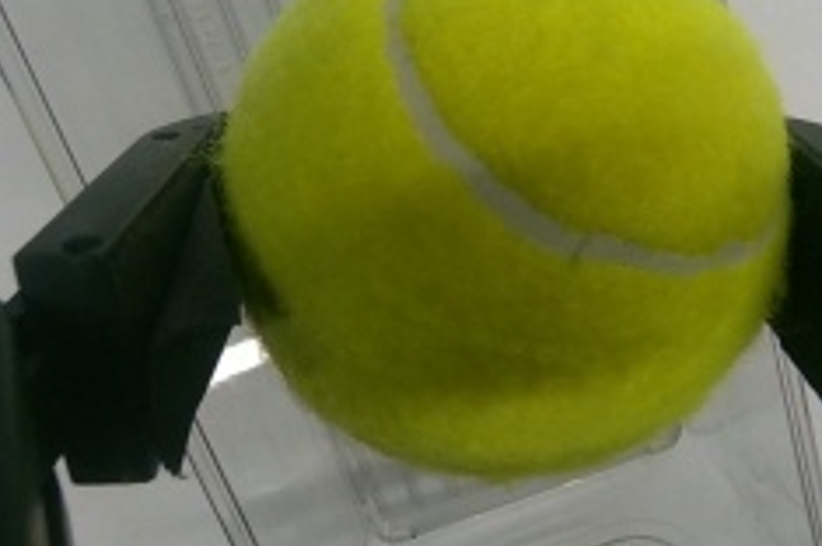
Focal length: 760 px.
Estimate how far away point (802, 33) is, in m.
0.204
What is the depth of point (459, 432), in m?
0.086
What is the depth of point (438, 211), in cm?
8.1
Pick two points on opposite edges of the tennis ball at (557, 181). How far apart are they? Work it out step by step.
Actual size: about 7.0 cm
Edges: (239, 249), (783, 134)
Size in the image = sqrt((783 - 239)^2 + (249 - 134)^2) = 556 px
